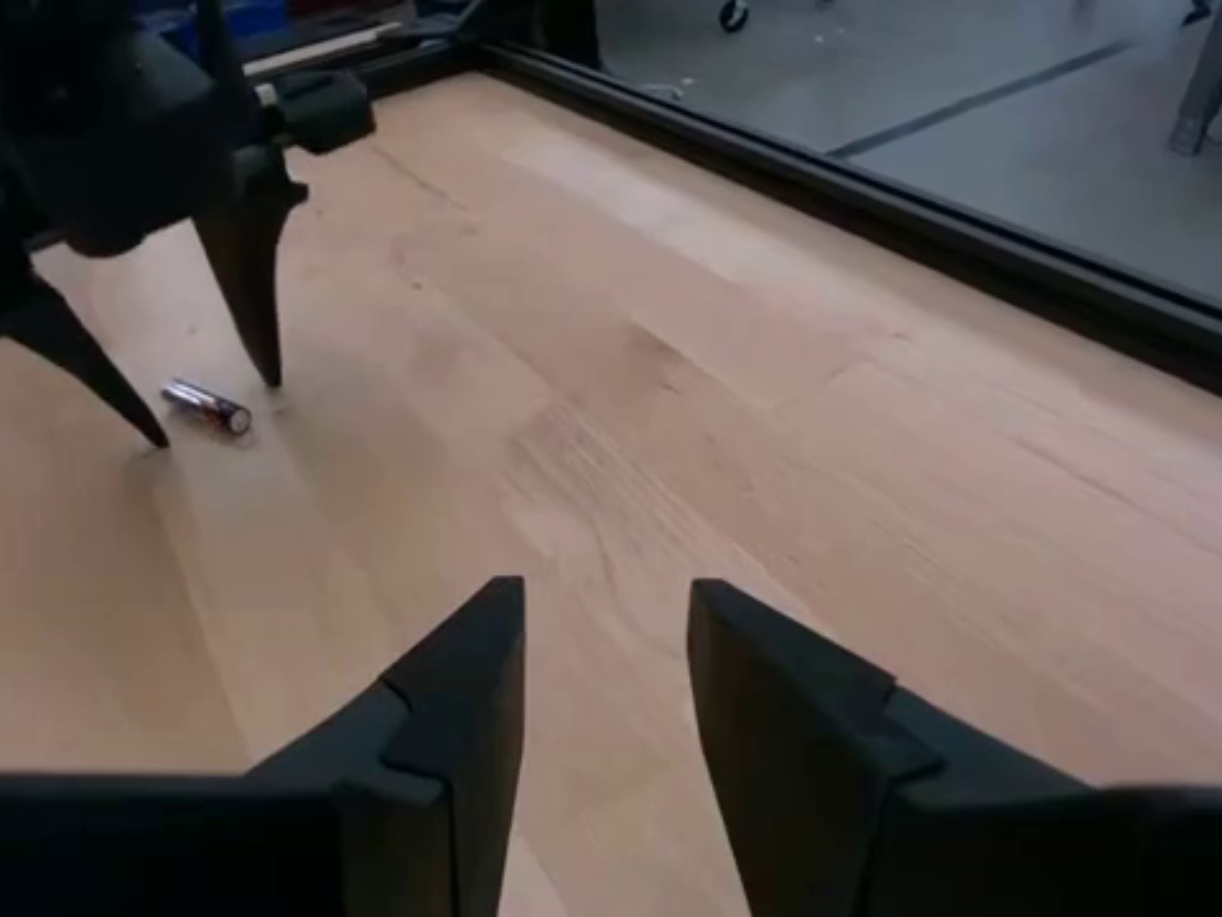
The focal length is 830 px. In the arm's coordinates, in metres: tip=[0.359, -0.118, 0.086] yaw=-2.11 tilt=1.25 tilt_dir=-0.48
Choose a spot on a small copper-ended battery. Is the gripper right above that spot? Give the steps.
Small copper-ended battery: pixel (210, 406)
Going straight down, the gripper lands at: (658, 894)
Gap right in the picture ≈ -0.146 m
Gap up in the picture ≈ 0.175 m
Picture right, in the arm's axes = (cos(yaw), sin(yaw)) = (cos(-2.11), sin(-2.11)) = (-0.513, -0.858)
Picture up, in the arm's axes = (-sin(yaw), cos(yaw)) = (0.858, -0.513)
Move = gap right * picture right + gap up * picture up = -0.146 * (-0.513, -0.858) + 0.175 * (0.858, -0.513) = (0.225, 0.035) m
Target = tip + move = (0.359, -0.118) + (0.225, 0.035) = (0.584, -0.083) m
Length of the move = sqrt(0.225^2 + 0.035^2) = 0.228 m
Lined up (within 0.02 m)? 0.228 >= 0.02, so no
